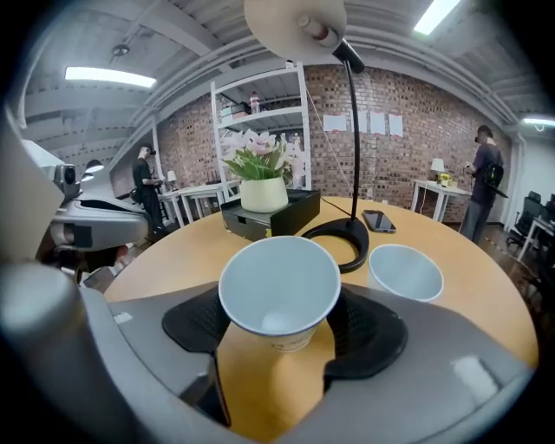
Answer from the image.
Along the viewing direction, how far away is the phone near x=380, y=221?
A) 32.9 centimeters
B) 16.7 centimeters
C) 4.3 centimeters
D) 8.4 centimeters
A
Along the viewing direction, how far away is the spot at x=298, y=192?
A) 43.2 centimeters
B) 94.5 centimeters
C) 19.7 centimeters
A
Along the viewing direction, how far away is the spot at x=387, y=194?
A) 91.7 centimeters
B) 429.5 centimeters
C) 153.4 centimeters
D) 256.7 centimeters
C
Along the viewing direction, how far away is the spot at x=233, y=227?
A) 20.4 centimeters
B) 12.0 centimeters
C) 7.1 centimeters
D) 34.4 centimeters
D
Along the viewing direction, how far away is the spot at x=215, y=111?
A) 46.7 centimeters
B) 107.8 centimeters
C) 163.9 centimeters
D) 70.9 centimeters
B
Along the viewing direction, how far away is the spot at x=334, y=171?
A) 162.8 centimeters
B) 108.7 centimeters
A
